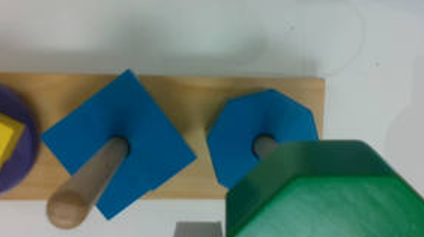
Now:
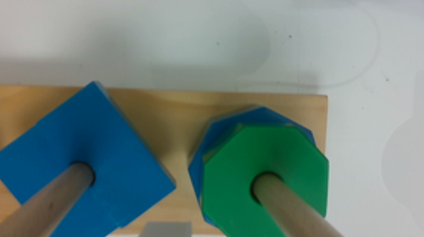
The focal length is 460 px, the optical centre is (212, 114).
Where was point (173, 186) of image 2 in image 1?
[194, 157]
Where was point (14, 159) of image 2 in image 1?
[63, 134]
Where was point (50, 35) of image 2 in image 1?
[85, 30]
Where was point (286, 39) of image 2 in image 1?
[289, 30]
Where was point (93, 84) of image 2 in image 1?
[129, 72]
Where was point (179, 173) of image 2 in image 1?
[198, 146]
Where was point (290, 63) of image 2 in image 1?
[293, 51]
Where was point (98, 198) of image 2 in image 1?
[133, 166]
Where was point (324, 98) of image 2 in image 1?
[321, 81]
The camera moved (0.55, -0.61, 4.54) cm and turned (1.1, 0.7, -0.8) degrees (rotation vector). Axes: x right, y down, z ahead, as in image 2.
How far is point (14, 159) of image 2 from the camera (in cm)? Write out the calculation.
In image 1: (63, 134)
Lens distortion: small
Corrected for the turn = (63, 134) rotated by (-1.1, -0.7, 0.8) degrees = (56, 141)
Parallax in x = 56 - 14 = 42 px
Pixels from centre = 56 - 212 = -156 px
Depth = (focal length * move right - pixels from centre * move ahead) / parallax = (460 * 0.55 - (-156) * 4.54) / 42 = (253 - (-708.24)) / 42 = 961.24 / 42 = 22.9 cm
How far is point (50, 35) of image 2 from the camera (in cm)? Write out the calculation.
In image 1: (85, 30)
Lens distortion: small
Corrected for the turn = (85, 30) rotated by (-1.1, -0.7, 0.8) degrees = (80, 37)
Parallax in x = 80 - 50 = 30 px
Pixels from centre = 80 - 212 = -132 px
Depth = (focal length * move right - pixels from centre * move ahead) / parallax = (460 * 0.55 - (-132) * 4.54) / 30 = (253 - (-599.28)) / 30 = 852.28 / 30 = 28.4 cm
